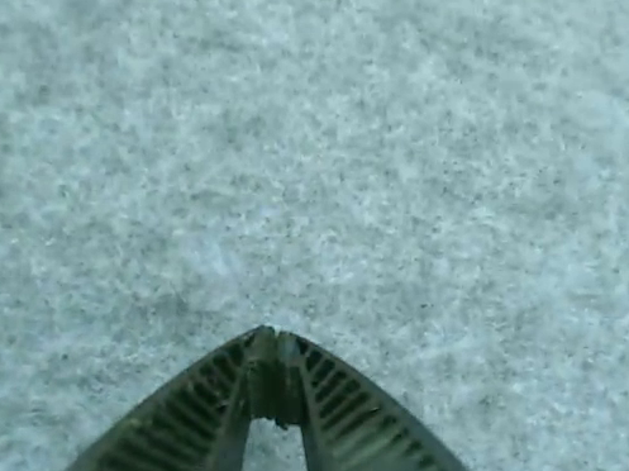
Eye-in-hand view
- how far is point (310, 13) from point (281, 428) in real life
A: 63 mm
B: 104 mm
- B: 104 mm
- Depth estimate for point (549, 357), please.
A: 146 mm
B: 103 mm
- A: 146 mm
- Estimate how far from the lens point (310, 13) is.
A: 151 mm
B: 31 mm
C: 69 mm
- A: 151 mm
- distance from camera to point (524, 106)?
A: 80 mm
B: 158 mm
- B: 158 mm
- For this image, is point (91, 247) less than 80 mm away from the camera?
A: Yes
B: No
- B: No
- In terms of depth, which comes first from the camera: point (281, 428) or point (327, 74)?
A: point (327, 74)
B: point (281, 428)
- B: point (281, 428)
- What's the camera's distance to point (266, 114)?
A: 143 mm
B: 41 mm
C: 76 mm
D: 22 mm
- A: 143 mm
